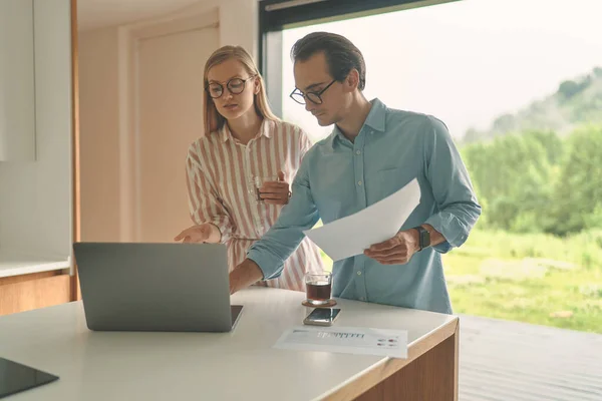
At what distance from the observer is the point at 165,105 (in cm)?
410

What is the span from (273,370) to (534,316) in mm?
3499

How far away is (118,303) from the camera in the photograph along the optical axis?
1366 millimetres

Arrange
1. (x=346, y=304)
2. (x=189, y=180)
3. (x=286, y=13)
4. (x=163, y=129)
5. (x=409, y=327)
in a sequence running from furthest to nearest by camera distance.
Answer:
(x=163, y=129)
(x=286, y=13)
(x=189, y=180)
(x=346, y=304)
(x=409, y=327)

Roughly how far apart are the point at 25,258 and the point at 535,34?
10.6 feet

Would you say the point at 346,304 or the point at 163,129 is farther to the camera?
the point at 163,129

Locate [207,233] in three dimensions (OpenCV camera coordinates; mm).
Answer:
(-336, 117, 2088)

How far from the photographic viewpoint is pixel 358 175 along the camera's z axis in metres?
1.78

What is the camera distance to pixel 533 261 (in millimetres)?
3930

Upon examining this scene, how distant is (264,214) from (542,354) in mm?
2416

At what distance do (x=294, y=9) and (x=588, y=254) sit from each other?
94.6 inches

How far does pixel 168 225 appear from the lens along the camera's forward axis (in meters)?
4.11

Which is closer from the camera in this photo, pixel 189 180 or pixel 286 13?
pixel 189 180

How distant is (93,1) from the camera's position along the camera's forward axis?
362 centimetres

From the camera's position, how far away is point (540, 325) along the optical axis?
4.31 m

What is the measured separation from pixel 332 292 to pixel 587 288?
2.61 metres

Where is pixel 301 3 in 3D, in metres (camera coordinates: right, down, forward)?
(0.00, -1.12, 3.30)

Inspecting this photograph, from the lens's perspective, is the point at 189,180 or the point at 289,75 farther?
the point at 289,75

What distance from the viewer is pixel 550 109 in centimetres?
373

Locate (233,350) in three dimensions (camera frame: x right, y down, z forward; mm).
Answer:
(-144, 318, 1238)

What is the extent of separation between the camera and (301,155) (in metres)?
2.26

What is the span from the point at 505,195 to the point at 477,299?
812 millimetres

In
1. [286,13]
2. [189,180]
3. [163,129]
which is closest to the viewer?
[189,180]
